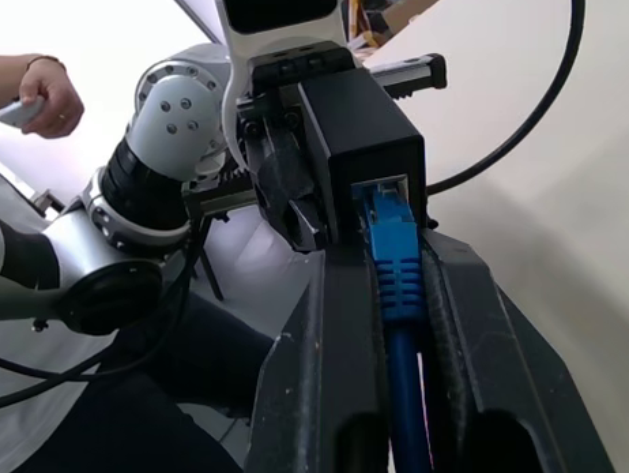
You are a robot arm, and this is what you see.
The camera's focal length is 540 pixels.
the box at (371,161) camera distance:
10.7 cm
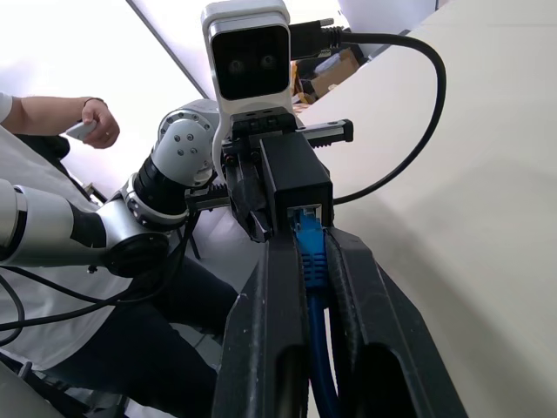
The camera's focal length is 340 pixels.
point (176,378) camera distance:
65.0 cm
